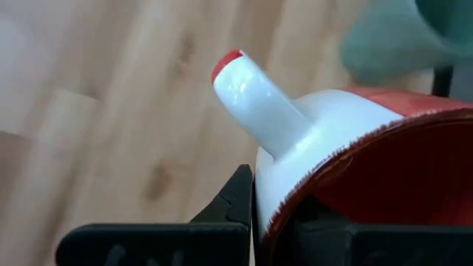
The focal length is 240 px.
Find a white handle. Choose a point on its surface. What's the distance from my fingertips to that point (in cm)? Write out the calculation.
Where the fingertips would meet: at (260, 177), depth ≈ 11.0 cm
White handle: at (267, 113), depth ≈ 6.6 cm
Forward = object depth - fingertip depth = 6.6 - 11.0 = -4.4 cm
Right of the fingertips ≈ -0.2 cm
Down from the fingertips ≈ -2.5 cm
Distance = √(forward² + right² + down²) = √((-4.4)² + (-0.2)² + (-2.5)²) = 5.1 cm
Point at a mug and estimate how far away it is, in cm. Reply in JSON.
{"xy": [381, 168], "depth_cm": 11.0}
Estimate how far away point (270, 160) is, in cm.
7.4
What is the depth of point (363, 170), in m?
0.112
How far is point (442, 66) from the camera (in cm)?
17.9
